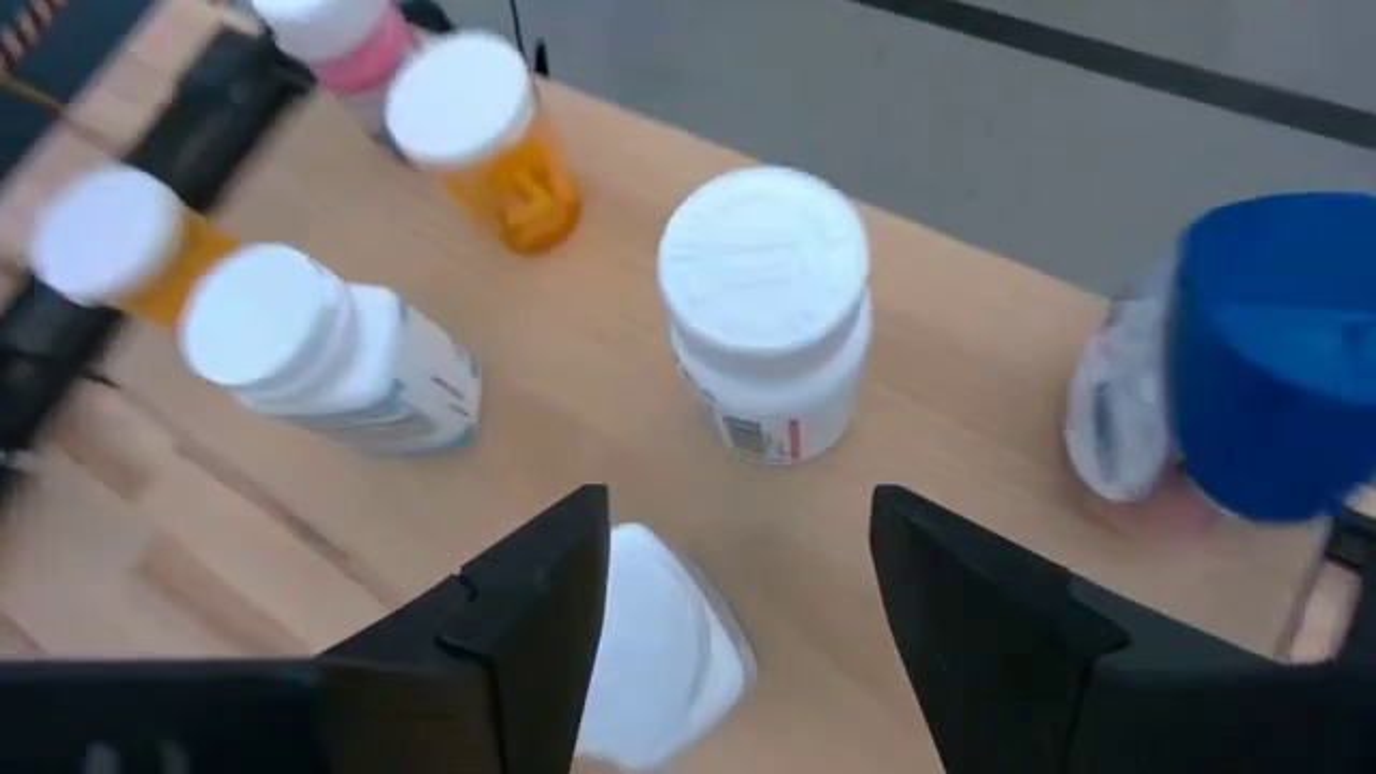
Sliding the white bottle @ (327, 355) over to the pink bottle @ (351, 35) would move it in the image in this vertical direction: up.
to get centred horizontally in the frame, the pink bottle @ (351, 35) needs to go right.
